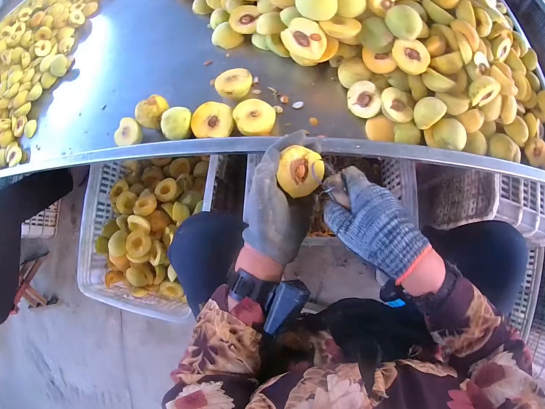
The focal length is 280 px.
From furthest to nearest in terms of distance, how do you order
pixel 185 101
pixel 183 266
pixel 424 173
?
pixel 424 173, pixel 185 101, pixel 183 266

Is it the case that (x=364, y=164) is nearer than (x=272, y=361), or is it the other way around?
(x=272, y=361)

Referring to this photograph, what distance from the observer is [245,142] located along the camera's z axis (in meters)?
0.39

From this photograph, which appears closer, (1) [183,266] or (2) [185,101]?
(1) [183,266]

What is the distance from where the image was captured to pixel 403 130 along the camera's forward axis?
1.255 feet

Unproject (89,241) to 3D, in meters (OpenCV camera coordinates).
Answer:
(-0.477, 0.086, 0.596)

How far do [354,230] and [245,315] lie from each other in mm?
157

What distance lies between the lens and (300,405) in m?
0.20

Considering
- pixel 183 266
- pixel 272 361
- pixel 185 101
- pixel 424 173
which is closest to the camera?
pixel 272 361

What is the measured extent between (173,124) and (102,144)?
0.20 metres

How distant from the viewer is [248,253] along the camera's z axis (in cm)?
31.3

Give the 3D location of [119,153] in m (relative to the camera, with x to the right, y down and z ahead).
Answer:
(-0.258, -0.093, 0.411)

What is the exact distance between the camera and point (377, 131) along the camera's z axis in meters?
0.41

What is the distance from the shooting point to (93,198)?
610 mm

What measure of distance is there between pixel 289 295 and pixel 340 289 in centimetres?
51.1

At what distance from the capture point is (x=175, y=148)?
40.2cm

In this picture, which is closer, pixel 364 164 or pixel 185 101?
pixel 185 101

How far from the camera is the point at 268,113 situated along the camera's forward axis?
0.40 metres

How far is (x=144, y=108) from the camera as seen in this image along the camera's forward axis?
0.40 m

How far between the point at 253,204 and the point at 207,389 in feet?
0.70

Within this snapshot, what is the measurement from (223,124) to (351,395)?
392mm

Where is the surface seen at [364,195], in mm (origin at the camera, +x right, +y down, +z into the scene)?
(96, -11, 276)

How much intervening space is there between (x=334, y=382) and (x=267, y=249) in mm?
159
